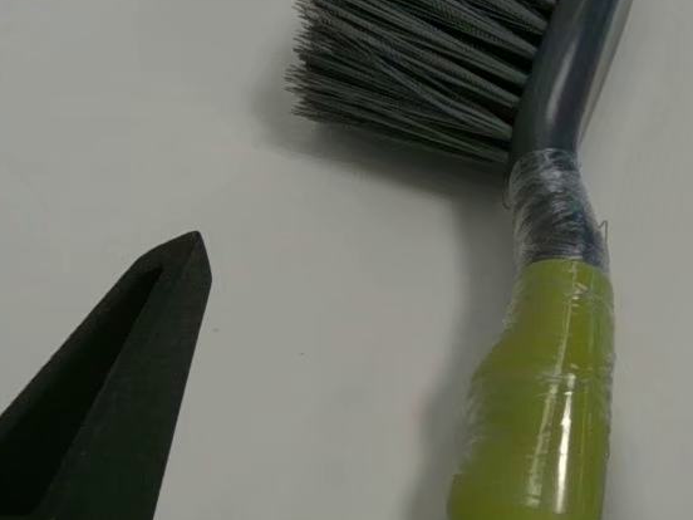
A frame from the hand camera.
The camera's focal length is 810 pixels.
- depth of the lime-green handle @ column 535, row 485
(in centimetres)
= 13.9
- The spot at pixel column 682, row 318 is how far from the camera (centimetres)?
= 19.1
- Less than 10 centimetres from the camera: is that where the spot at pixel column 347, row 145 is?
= No
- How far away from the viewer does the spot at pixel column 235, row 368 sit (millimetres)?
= 199
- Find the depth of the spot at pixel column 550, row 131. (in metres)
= 0.191
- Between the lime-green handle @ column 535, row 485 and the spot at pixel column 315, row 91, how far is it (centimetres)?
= 12.4
